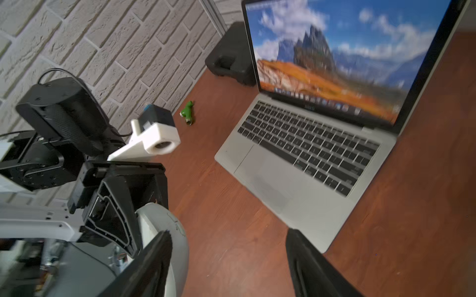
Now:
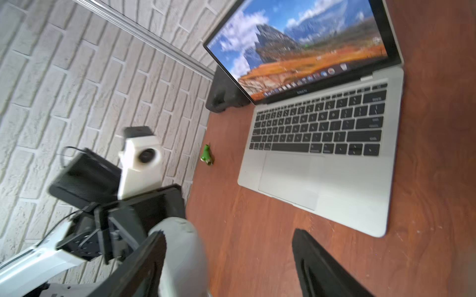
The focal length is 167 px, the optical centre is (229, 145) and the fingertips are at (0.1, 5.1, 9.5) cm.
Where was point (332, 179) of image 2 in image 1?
[303, 196]
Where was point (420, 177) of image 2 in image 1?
[365, 224]
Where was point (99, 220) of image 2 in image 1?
[84, 175]
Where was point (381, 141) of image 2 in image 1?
[353, 187]
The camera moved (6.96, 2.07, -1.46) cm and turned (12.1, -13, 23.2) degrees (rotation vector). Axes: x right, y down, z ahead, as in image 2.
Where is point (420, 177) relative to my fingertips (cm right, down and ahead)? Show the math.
Match in image 1: (365, 224)
Lens distortion: small
Corrected for the turn = (365, 224) rotated by (-12.1, 13, -23.2) degrees = (508, 205)
Shift in x = 508 − 420 = 88 px
Pixels from centre = 508 − 229 = 279 px
Depth = (focal length × move right − pixels from centre × move ahead) ÷ shift = (167 × 6.96 − 279 × (-1.46)) ÷ 88 = (1162.32 − (-407.34)) ÷ 88 = 1569.66 ÷ 88 = 17.8 cm
Right of the camera ≈ 20.4 cm
Down from the camera ≈ 3.2 cm
Offset = (right, down, depth) − fingertips = (20.4, 3.2, 17.8) − (0.1, 5.1, 9.5) = (20.3, -1.9, 8.3) cm
Would closing now pinch that exact spot? no
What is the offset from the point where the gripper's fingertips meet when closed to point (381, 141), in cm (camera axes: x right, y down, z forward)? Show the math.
Match in image 1: (353, 187)
Lens distortion: small
Corrected for the turn = (353, 187) rotated by (-12.1, 13, -23.2) degrees = (452, 162)
Shift in x = 452 − 381 = 71 px
Pixels from centre = 452 − 229 = 223 px
Depth = (focal length × move right − pixels from centre × move ahead) ÷ shift = (167 × 6.96 − 223 × (-1.46)) ÷ 71 = (1162.32 − (-325.58)) ÷ 71 = 1487.9 ÷ 71 = 21.0 cm
Right of the camera = (x − centre x) × depth ÷ focal length = (381 − 229) × 21.0 ÷ 167 = 19.1 cm
Down from the camera = (y − centre y) × depth ÷ focal length = (141 − 145) × 21.0 ÷ 167 = -0.5 cm
Offset = (right, down, depth) − fingertips = (19.1, -0.5, 21.0) − (0.1, 5.1, 9.5) = (19.0, -5.6, 11.5) cm
Would closing now pinch that exact spot? no
